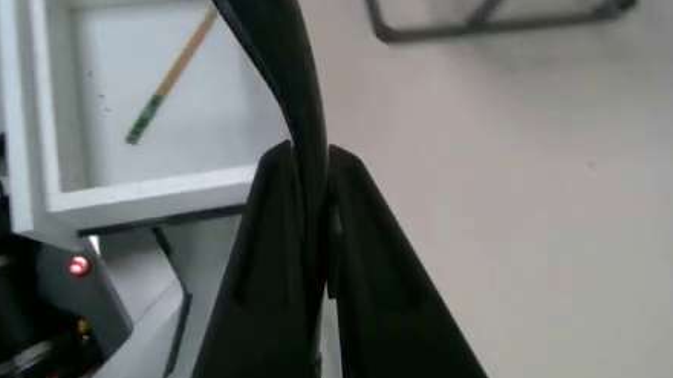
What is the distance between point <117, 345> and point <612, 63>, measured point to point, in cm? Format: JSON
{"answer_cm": 68.5}
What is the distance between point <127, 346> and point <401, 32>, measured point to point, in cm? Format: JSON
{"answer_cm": 62.3}
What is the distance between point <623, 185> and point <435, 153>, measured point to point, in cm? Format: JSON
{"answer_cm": 10.5}
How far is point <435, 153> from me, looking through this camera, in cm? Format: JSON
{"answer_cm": 25.6}
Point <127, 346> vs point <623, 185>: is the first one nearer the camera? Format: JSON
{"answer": false}
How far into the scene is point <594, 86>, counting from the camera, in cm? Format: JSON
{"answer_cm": 28.9}
